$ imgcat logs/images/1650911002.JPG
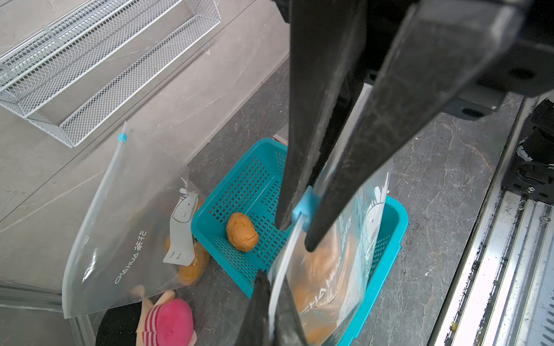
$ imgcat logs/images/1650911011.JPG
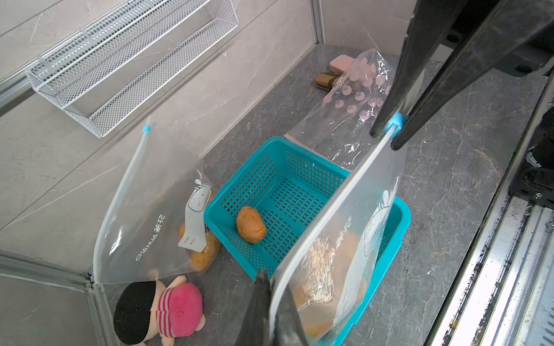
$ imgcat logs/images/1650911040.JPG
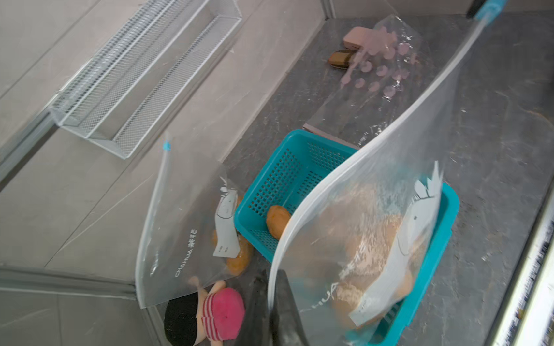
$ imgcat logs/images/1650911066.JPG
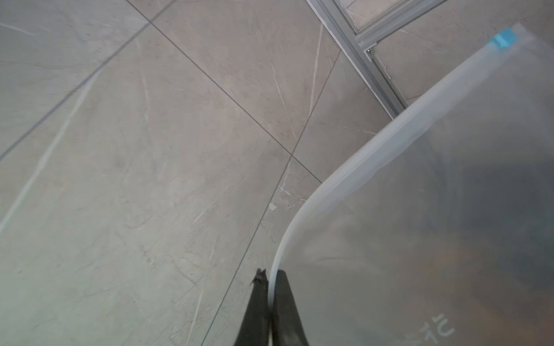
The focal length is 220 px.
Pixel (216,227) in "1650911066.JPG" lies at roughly twenty-eight centimetres from the camera.
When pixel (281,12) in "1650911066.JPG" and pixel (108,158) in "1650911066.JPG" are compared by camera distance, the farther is pixel (281,12) in "1650911066.JPG".
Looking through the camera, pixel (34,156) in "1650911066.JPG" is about twenty centimetres away.
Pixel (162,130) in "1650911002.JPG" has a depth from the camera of sixty-four centimetres.
